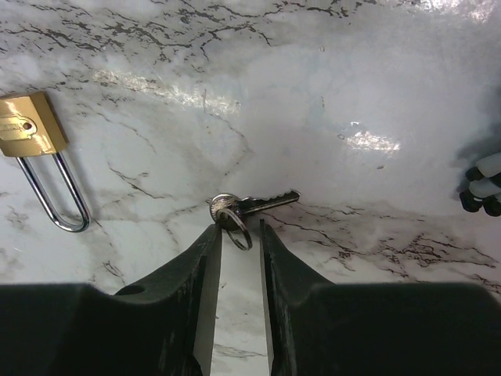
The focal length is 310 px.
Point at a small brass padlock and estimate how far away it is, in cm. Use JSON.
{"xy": [30, 131], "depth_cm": 13.0}
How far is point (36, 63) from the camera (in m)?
0.126
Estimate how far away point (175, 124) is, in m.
0.130
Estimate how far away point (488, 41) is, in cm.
9.6
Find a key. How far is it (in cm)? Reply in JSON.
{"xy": [246, 207], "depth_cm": 14.5}
